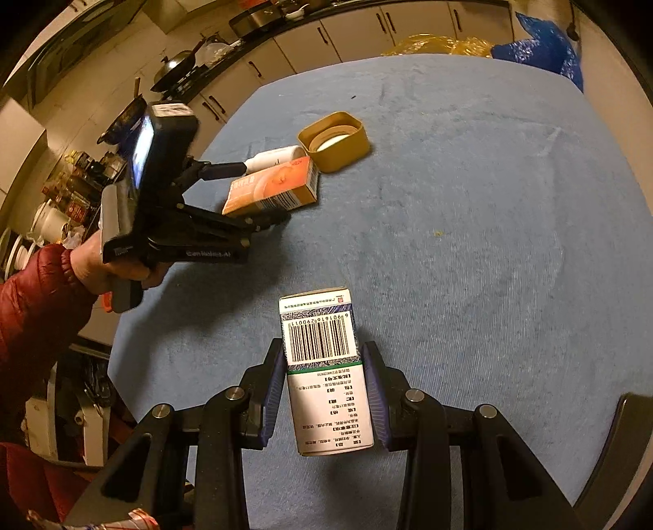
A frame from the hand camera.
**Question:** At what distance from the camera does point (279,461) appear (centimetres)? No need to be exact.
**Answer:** 15 centimeters

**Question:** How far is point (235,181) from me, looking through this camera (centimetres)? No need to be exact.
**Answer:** 25 centimeters

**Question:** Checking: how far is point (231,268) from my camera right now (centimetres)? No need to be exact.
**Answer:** 24 centimeters

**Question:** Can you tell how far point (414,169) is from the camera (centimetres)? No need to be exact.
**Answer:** 20 centimeters

